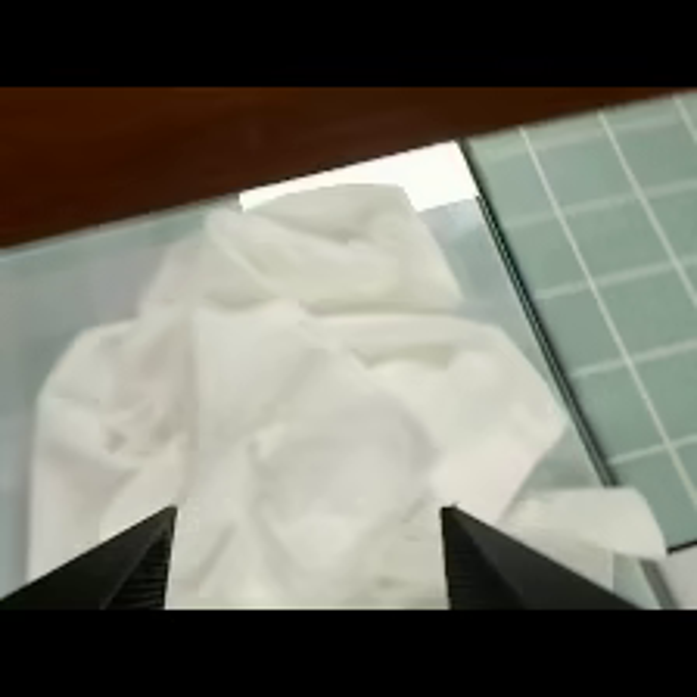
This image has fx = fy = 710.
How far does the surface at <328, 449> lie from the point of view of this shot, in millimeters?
361 millimeters
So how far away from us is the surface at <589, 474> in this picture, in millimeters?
368 millimeters
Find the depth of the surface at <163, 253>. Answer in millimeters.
406 millimeters
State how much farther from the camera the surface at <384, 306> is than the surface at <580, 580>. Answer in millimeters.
248 millimeters
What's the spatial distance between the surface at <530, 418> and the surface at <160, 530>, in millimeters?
246 millimeters
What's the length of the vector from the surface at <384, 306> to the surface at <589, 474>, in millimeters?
139 millimeters
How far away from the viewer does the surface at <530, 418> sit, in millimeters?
369 millimeters
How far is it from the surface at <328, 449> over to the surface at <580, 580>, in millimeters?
221 millimeters
